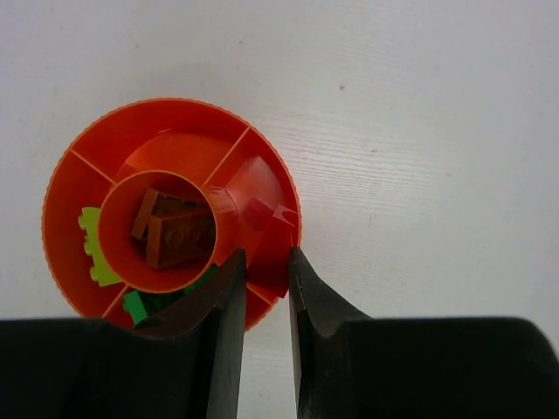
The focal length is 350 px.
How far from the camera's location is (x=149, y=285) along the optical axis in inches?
6.99

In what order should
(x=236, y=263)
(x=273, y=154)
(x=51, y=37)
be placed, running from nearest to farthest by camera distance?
(x=236, y=263), (x=273, y=154), (x=51, y=37)

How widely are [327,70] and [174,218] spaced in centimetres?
18.1

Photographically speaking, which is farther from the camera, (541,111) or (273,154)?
(541,111)

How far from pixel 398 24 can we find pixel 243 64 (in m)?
0.136

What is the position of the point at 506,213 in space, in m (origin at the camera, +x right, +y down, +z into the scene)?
(0.197, 0.001, 0.299)

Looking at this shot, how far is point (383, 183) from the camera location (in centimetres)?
29.5

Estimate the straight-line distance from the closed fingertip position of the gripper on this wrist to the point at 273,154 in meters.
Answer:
0.072

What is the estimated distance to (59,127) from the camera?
28.6 cm

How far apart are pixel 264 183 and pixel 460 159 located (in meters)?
0.175

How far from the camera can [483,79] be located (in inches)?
11.57

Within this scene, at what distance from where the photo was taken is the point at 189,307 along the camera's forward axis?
0.085 meters

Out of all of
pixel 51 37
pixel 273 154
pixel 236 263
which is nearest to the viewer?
pixel 236 263

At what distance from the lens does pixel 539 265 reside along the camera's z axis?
0.990 feet

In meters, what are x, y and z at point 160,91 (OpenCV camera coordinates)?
(-0.101, -0.101, 0.287)

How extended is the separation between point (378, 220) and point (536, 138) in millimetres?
156

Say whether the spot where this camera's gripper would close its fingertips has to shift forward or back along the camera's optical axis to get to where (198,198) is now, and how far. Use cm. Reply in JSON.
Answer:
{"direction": "forward", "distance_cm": 8.0}

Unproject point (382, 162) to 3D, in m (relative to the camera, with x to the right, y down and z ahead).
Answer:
(0.086, -0.042, 0.294)

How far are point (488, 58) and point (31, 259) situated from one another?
1.401ft

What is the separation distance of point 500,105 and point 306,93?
0.169 meters

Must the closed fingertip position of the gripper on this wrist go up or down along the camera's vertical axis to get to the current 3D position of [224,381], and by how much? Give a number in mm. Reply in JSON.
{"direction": "down", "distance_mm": 29}

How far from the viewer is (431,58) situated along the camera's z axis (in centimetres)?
29.2

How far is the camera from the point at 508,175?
11.73 inches

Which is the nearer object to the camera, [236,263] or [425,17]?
[236,263]

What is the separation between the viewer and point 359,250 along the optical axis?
0.974 ft

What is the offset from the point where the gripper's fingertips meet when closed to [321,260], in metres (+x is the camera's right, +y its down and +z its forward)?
(0.040, 0.023, 0.147)
